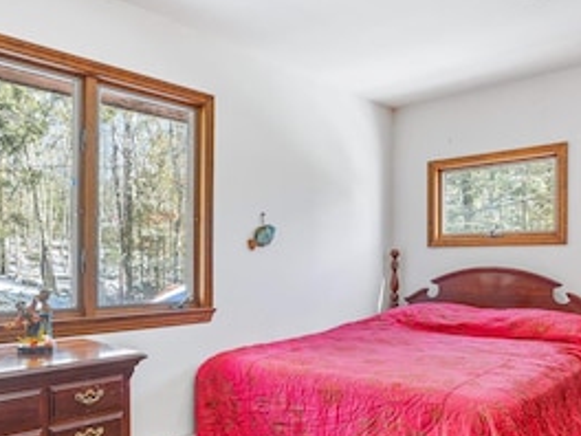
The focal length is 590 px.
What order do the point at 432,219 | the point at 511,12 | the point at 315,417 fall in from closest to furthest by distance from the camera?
the point at 315,417 → the point at 511,12 → the point at 432,219

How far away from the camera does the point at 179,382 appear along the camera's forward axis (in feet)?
9.99

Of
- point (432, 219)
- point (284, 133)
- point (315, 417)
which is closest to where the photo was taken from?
point (315, 417)

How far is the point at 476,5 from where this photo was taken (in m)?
3.15

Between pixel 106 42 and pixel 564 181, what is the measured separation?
300cm

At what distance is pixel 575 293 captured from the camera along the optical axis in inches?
158

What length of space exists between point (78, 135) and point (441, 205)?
114 inches

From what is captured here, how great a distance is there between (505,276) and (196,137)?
2.35 m

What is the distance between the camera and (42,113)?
2646 mm

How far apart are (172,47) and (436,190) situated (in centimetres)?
238

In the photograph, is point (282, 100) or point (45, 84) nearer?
point (45, 84)

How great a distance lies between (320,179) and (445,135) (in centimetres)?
113

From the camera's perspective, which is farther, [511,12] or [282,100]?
[282,100]

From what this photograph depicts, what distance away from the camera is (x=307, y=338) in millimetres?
3677

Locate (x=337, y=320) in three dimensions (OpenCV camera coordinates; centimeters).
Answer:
(32, 75, 427)

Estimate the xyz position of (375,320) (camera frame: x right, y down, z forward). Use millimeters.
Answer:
(577, 740, 4219)

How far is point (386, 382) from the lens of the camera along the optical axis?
2456 millimetres

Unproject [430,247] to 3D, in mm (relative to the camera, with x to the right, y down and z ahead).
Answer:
(1046, 250, 4677)

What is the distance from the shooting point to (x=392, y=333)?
3.88 metres

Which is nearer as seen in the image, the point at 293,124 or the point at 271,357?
the point at 271,357

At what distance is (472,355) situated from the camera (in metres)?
3.08

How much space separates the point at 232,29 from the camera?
338cm

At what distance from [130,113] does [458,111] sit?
2.60m
